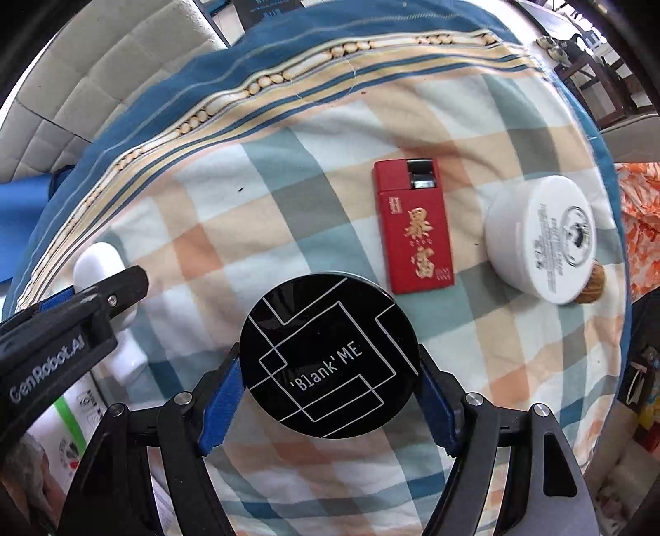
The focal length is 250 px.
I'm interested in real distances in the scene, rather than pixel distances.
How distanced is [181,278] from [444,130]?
15.8cm

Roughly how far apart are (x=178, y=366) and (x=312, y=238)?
0.370ft

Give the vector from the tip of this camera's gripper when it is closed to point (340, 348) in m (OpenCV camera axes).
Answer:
(0.004, -0.011, -0.034)

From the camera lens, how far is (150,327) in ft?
0.427

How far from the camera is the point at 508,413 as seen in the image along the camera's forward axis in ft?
0.206

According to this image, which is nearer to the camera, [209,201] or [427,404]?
[427,404]

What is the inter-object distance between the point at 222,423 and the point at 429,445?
124mm

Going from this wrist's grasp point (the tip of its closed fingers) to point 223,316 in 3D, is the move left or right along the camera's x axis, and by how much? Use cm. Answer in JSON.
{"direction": "left", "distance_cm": 5.6}

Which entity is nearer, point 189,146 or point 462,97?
point 462,97

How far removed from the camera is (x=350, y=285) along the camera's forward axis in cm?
9.3

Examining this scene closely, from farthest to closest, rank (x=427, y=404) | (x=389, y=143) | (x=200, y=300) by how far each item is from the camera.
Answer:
(x=200, y=300) → (x=389, y=143) → (x=427, y=404)

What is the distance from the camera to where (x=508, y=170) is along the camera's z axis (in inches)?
3.89

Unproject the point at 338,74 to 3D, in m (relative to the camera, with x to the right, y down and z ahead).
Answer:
(0.006, -0.104, 0.098)

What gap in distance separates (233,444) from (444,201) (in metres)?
0.191

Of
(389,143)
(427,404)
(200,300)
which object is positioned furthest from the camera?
(200,300)

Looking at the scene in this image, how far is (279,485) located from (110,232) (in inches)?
8.40

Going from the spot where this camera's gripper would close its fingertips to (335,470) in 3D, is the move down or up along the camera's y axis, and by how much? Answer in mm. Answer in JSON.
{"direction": "down", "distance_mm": 87}

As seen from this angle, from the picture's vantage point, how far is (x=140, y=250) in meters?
0.125

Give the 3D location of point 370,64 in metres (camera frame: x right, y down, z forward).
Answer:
(0.022, -0.111, 0.094)

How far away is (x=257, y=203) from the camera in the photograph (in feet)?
0.384

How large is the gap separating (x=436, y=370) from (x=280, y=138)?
12.6 centimetres

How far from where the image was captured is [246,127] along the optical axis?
109 millimetres

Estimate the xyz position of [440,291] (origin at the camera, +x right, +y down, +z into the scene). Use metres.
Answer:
(0.056, 0.005, 0.117)

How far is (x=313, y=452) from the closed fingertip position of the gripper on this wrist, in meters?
0.071

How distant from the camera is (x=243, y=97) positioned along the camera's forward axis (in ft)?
0.345

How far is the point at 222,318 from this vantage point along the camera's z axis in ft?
0.417

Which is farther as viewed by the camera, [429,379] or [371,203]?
[371,203]
